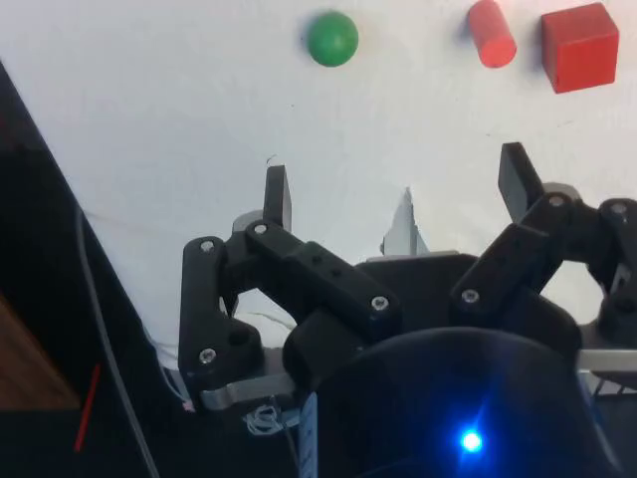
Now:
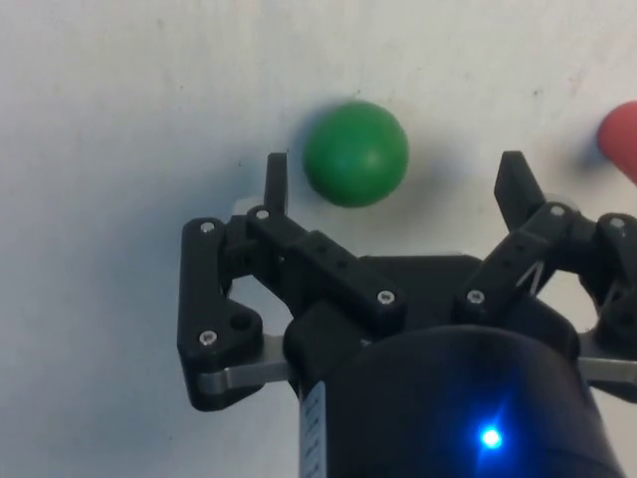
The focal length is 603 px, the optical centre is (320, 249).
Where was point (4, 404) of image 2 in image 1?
[170, 184]
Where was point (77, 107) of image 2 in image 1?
[199, 22]
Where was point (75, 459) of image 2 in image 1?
[207, 218]
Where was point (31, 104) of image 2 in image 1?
[178, 22]
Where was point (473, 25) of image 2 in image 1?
out of view
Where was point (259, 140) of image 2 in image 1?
[287, 33]
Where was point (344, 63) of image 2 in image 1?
out of view
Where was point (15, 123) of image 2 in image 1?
[171, 32]
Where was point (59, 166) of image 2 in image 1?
[192, 52]
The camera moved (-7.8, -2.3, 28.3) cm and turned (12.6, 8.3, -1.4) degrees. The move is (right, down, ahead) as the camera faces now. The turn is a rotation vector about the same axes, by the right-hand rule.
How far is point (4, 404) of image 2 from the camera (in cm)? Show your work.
Match in image 1: (170, 184)
Lens distortion: small
With the camera's turn undone = (170, 184) rotated by (-12.6, -8.3, 1.4) degrees = (73, 312)
Parallax in y = 312 − 404 = -92 px
Pixels from centre = 312 − 249 = 63 px
Depth = (focal length × move down − pixels from centre × move ahead) ÷ parallax = (603 × (-2.3) − 63 × 28.3) ÷ (-92) = (-1386.9 − 1782.9) ÷ (-92) = -3169.8 ÷ (-92) = 34.5 cm
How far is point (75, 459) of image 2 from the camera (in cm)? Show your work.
Match in image 1: (207, 218)
Lens distortion: small
With the camera's turn undone = (207, 218) rotated by (-12.6, -8.3, 1.4) degrees = (110, 349)
Parallax in y = 349 − 459 = -110 px
Pixels from centre = 349 − 249 = 100 px
Depth = (focal length × move down − pixels from centre × move ahead) ÷ parallax = (603 × (-2.3) − 100 × 28.3) ÷ (-110) = (-1386.9 − 2830) ÷ (-110) = -4216.9 ÷ (-110) = 38.3 cm
